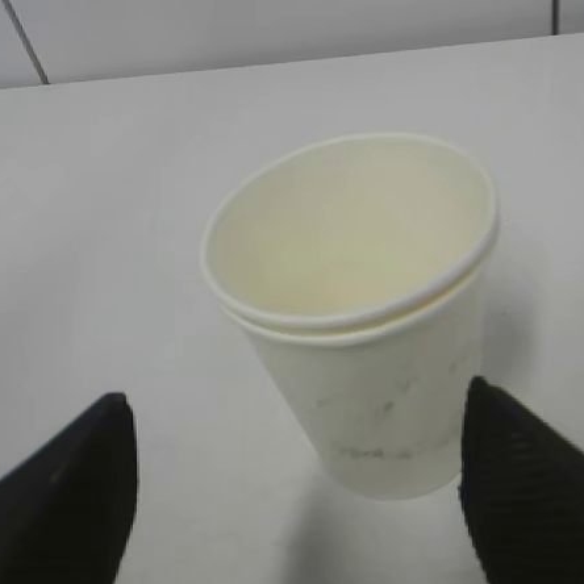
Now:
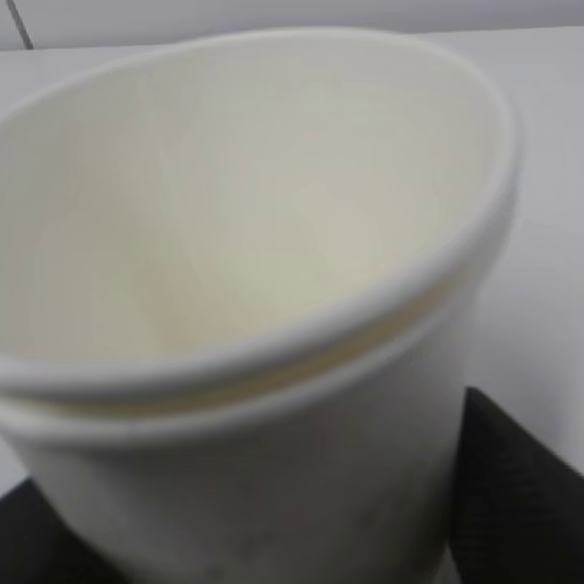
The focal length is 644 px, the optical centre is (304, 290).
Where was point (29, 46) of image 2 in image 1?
[45, 81]
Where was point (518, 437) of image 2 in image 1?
on the gripper
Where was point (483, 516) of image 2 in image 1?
on the gripper
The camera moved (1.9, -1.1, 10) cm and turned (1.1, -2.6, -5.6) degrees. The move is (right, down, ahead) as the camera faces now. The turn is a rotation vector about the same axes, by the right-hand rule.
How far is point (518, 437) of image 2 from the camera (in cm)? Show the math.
Same point in image 1: it moves with the camera, so can't triangulate
Estimated depth: about 9.7 cm
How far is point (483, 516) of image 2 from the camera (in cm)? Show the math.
Same point in image 1: it moves with the camera, so can't triangulate
Estimated depth: about 9.8 cm
